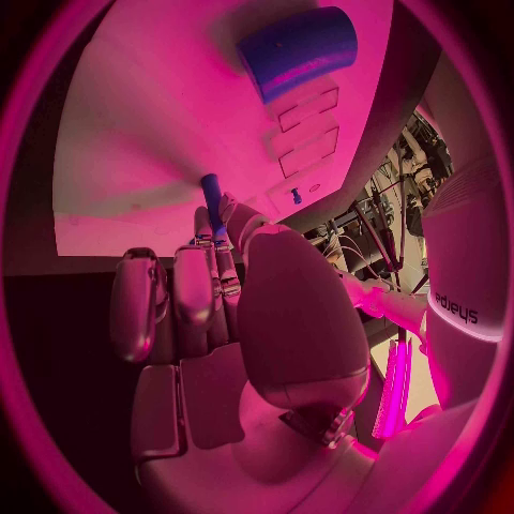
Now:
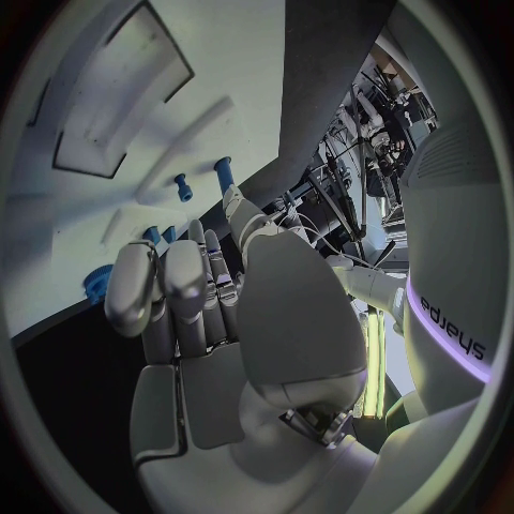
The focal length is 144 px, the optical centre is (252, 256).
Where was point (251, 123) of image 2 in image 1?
[334, 167]
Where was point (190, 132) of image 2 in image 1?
[310, 167]
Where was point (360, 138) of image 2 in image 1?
[402, 173]
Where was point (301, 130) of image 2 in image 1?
[358, 171]
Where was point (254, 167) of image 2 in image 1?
[324, 193]
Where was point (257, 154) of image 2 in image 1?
[330, 185]
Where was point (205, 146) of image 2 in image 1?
[312, 175]
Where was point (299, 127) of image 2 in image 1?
[357, 170]
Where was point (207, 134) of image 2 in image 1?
[316, 170]
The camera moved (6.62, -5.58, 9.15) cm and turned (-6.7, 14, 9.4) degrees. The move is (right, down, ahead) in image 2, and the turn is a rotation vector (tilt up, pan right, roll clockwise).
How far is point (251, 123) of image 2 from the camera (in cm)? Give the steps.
In image 1: (334, 167)
Lens distortion: too large to triangulate
Depth: about 12.1 cm
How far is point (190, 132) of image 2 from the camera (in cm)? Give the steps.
In image 1: (310, 167)
Lens distortion: too large to triangulate
Depth: about 8.8 cm
